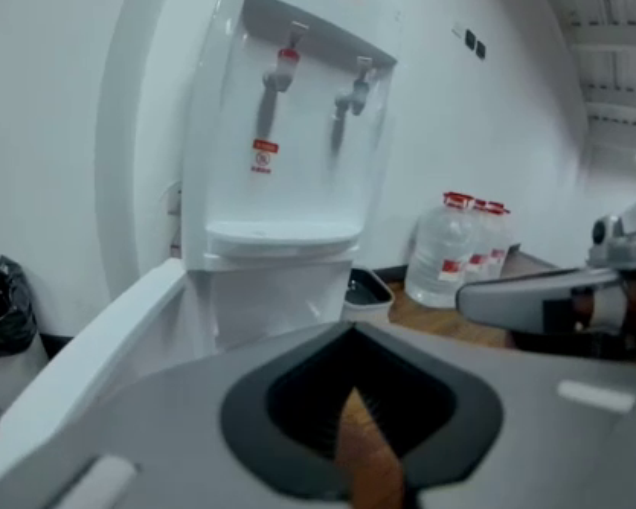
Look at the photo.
camera to point (x=325, y=194) distance pls
Report lengths in inches. Format: JSON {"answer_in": 13.3}
Depth estimate for the dispenser seen at (x=292, y=159), please. Report lengths in inches. Format: JSON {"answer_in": 11.5}
Tell me the distance from the viewpoint to point (x=290, y=0). Report lengths in inches. Format: JSON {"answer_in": 6.5}
Hey, which is nearer the camera, point (x=316, y=238) or point (x=176, y=163)? Format: JSON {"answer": "point (x=316, y=238)"}
How far does the camera sit from point (x=171, y=317), in inches? Format: JSON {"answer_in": 10.5}
